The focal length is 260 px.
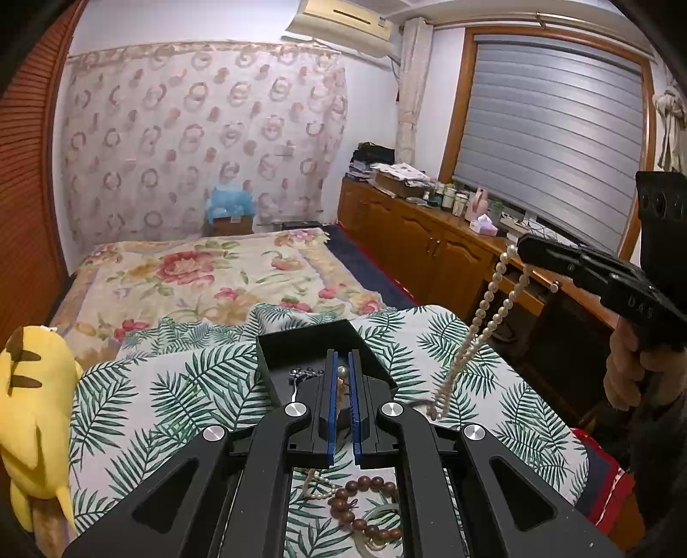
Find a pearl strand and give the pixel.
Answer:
(342, 371)

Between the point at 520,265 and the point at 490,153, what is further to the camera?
the point at 490,153

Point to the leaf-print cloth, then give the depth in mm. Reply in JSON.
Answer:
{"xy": [180, 386], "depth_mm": 274}

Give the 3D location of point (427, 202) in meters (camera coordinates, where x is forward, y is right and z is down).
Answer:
(1.746, 0.607, -0.643)

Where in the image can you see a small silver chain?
(301, 374)

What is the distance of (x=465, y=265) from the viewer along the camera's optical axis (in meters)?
1.36

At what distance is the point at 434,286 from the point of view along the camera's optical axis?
5.180 ft

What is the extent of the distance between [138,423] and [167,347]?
1.333ft

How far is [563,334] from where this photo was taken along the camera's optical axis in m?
0.66

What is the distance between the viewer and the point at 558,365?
27.43 inches

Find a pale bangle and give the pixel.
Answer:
(360, 544)

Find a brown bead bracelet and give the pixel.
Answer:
(365, 494)

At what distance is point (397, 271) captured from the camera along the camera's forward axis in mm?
1837

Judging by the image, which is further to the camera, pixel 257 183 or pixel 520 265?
pixel 257 183

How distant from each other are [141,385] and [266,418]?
30.8 centimetres

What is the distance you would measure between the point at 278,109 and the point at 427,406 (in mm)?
2103

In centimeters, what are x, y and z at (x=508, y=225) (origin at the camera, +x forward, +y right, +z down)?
(145.5, 109.1, -44.0)

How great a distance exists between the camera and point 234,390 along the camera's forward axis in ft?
0.96

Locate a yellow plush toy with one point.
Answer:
[34,408]

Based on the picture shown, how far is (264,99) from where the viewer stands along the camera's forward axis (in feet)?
4.98

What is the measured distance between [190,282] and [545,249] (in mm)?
1073

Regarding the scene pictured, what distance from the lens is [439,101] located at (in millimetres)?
1631

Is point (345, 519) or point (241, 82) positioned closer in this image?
point (345, 519)
